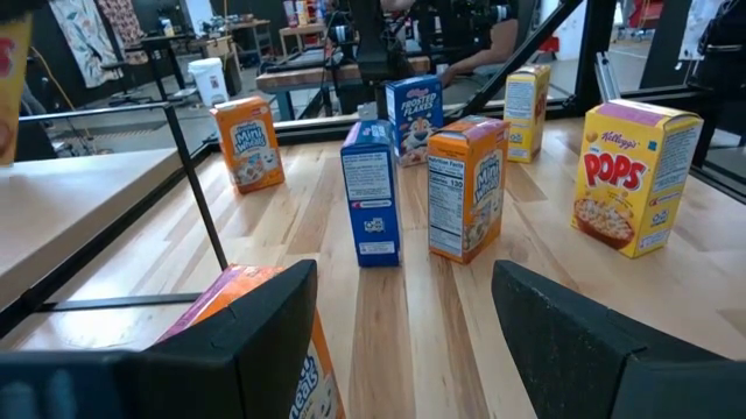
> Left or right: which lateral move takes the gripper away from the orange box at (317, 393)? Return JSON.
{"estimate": "right"}
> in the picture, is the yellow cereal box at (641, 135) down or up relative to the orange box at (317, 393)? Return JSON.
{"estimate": "up"}
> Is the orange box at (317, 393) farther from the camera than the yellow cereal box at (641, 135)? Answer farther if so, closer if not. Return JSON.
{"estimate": "closer"}
